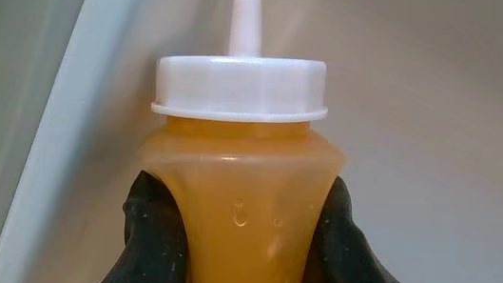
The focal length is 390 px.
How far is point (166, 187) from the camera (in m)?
0.07
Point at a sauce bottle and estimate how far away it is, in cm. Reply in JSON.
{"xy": [241, 160], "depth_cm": 6.3}
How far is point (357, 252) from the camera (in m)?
0.06
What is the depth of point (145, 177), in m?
0.08
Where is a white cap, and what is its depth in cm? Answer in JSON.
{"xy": [242, 86], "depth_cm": 6.9}
